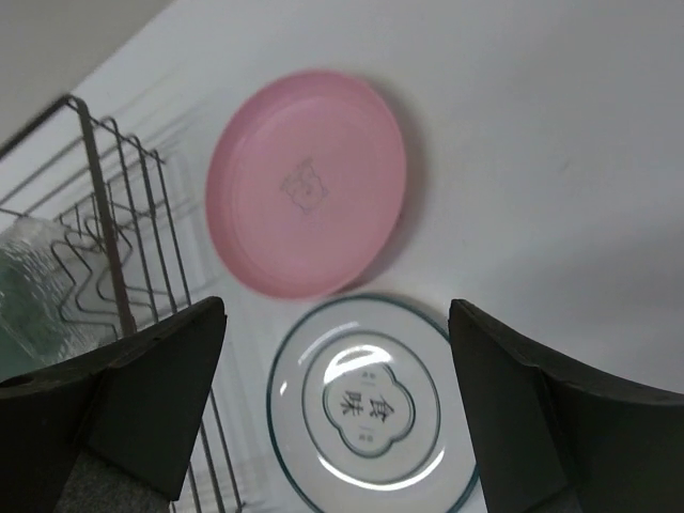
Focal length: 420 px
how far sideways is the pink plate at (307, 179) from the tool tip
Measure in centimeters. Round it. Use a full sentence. Centering the tool tip on the pink plate at (307, 179) calls for a sideways translation of 4 centimeters left.
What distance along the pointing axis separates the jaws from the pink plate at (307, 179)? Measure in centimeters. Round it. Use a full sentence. Projected onto the approach axis, the distance from the fingertips to the pink plate at (307, 179) comes to 21 centimeters.
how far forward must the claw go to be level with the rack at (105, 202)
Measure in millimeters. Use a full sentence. The rack at (105, 202) lies ahead of the gripper tips, along the gripper axis, by 163 millimeters.
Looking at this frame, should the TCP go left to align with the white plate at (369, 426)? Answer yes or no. no
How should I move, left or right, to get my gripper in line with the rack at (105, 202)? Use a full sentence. Relative to the gripper, the rack at (105, 202) is on the left.
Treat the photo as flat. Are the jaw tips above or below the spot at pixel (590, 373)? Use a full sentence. The jaw tips appear above the spot at pixel (590, 373) in the photo.
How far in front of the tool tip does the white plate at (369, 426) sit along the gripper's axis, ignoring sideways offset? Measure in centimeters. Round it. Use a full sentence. Along where the gripper points, the separation between its tips and the white plate at (369, 426) is 3 centimeters.
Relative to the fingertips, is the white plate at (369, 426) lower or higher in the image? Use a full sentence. In the image, the white plate at (369, 426) appears lower than the fingertips.
